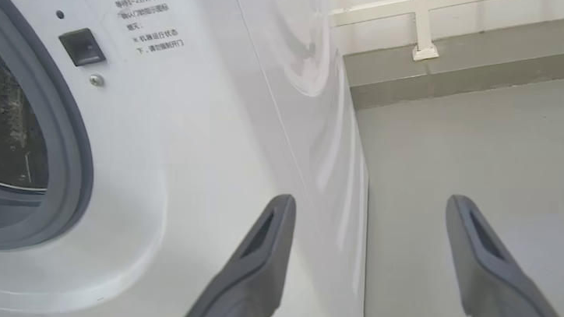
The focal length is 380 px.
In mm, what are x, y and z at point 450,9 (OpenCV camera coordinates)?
(480, -430, 1023)

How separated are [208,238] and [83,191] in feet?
0.364

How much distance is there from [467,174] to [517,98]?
30.2 centimetres

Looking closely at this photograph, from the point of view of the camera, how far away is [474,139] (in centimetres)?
76.2

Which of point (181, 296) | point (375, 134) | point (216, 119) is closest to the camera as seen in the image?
point (216, 119)

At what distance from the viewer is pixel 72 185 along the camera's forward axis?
0.343 metres

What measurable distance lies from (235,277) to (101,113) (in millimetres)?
249

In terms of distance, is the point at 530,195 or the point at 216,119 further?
the point at 530,195

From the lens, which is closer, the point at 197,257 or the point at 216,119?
the point at 216,119

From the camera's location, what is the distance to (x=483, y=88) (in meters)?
0.900

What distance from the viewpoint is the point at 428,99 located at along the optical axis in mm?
947

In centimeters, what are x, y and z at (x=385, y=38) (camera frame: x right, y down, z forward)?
(29.3, -34.2, 105.1)

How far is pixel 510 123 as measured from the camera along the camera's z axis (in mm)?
766

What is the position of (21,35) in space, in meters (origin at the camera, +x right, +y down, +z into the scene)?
(-0.161, -0.077, 0.266)

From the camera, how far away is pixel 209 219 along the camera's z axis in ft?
1.024

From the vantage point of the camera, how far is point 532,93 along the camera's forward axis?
0.824m

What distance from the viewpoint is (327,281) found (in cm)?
37.6

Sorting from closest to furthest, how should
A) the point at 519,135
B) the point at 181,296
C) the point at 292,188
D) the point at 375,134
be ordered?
the point at 292,188
the point at 181,296
the point at 519,135
the point at 375,134

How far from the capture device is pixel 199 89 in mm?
242

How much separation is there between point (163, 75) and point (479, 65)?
874 mm

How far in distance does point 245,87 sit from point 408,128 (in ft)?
2.268

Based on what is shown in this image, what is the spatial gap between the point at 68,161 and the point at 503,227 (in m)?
0.577

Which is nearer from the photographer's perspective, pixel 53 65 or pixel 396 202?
pixel 53 65
